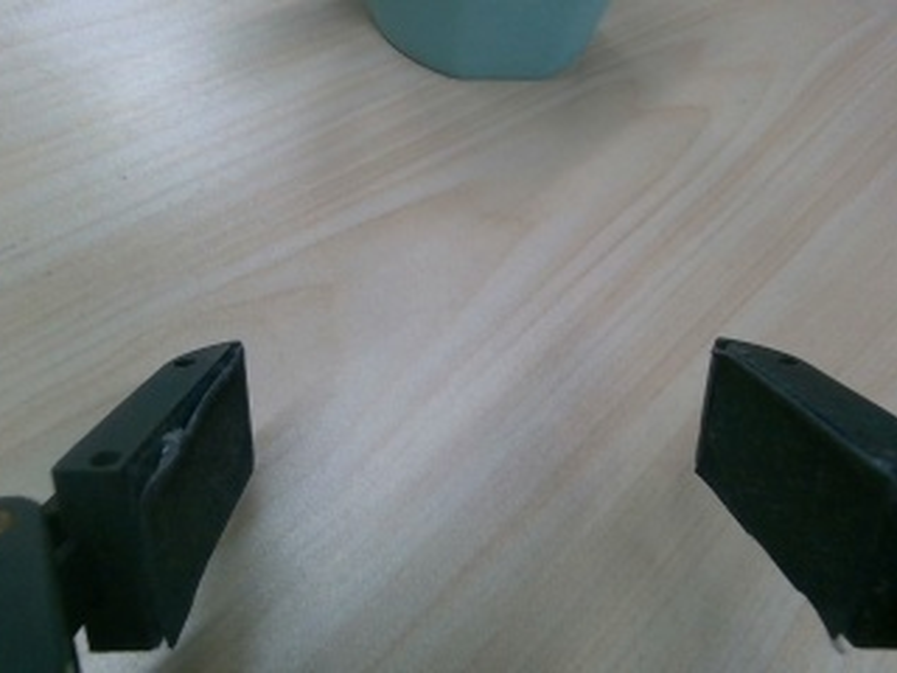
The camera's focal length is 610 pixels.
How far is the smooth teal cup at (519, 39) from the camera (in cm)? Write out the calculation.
Actual size ≈ 5.8 cm
Opposite edges: (391, 39), (590, 39)
Size in pixels = 590 - 391 = 199 px
Depth = focal length · actual size / size in pixels = 610 · 5.8 / 199 = 17.8 cm
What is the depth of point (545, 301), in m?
0.142
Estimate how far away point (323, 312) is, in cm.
13.3
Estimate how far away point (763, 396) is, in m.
0.082
